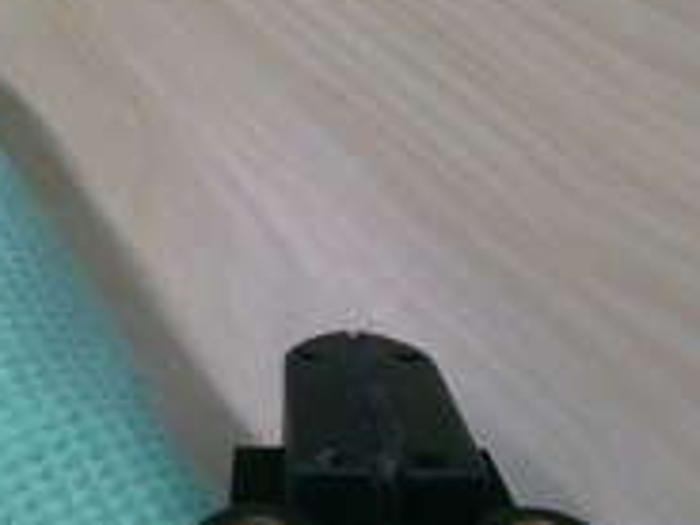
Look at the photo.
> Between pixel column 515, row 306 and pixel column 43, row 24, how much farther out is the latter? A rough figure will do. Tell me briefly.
Pixel column 43, row 24 is 0.04 metres farther back.
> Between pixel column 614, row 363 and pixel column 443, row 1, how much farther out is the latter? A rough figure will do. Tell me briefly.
Pixel column 443, row 1 is 0.05 metres farther back.
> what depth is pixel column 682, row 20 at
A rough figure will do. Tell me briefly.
That's 0.18 metres.
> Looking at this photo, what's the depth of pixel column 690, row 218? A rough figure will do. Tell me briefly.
Roughly 0.16 metres.
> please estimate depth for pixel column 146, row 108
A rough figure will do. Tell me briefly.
Close to 0.17 metres.
